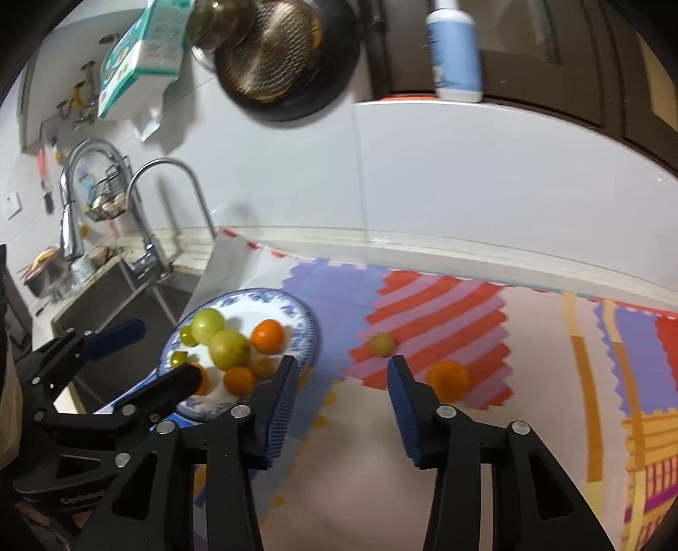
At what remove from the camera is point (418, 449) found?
0.216 feet

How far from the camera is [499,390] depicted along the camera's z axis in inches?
8.56

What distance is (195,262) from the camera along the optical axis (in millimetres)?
531

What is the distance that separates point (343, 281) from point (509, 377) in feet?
0.861

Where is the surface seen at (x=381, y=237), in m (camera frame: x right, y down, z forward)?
(0.058, -0.081, 0.383)

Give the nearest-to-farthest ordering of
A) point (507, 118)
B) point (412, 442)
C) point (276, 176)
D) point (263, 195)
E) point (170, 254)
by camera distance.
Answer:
point (412, 442)
point (507, 118)
point (276, 176)
point (263, 195)
point (170, 254)

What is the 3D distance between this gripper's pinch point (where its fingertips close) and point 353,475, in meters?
0.127

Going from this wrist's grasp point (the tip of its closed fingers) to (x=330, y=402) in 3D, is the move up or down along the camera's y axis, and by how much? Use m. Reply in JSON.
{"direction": "down", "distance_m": 0.072}

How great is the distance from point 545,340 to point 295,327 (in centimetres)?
31.6

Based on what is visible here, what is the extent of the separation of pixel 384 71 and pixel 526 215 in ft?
0.923

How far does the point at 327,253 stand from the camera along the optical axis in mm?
421

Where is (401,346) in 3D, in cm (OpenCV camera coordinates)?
(6.6, 6.1, 28.4)

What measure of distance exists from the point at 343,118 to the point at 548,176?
274mm

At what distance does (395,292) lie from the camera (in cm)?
35.9

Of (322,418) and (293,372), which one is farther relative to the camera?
(322,418)

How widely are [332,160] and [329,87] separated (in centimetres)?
10.8

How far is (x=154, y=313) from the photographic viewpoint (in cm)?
42.7

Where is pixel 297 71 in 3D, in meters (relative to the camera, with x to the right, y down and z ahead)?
(-0.054, -0.260, 0.224)

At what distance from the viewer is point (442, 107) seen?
0.233 metres

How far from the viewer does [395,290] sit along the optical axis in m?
0.362

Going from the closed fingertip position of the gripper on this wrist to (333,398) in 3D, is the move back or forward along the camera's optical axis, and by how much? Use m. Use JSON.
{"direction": "forward", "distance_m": 0.115}

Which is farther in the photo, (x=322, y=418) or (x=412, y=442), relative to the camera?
(x=322, y=418)

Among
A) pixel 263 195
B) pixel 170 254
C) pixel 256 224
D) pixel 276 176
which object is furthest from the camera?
pixel 170 254

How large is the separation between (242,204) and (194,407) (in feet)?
1.180

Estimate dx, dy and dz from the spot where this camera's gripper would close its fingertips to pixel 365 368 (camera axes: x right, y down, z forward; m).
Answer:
(0.023, 0.045, 0.138)

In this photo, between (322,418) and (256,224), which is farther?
(256,224)

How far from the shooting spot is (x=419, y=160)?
0.950 feet
